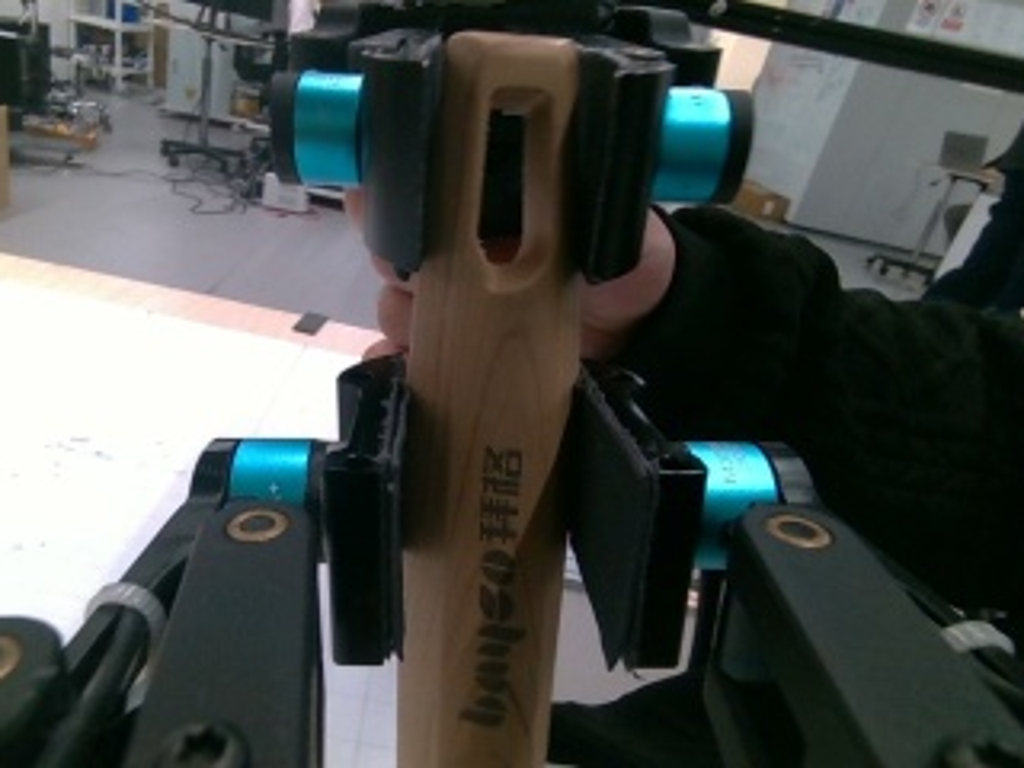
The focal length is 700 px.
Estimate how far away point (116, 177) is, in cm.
336.0
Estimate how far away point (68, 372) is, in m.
0.45
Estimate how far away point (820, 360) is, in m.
0.26
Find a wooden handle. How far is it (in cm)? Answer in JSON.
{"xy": [494, 360], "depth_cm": 8.2}
